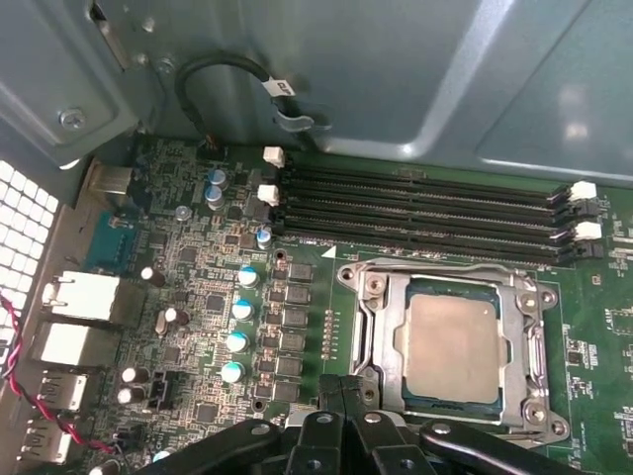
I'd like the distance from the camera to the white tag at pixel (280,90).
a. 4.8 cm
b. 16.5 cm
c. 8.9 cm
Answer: b. 16.5 cm
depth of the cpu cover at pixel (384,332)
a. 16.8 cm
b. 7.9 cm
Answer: a. 16.8 cm
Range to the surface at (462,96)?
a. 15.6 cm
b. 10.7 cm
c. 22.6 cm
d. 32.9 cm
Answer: a. 15.6 cm
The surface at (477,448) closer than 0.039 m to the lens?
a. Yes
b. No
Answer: b. No
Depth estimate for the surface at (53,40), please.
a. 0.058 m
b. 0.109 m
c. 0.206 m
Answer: b. 0.109 m
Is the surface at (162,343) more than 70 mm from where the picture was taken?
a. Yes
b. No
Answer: a. Yes
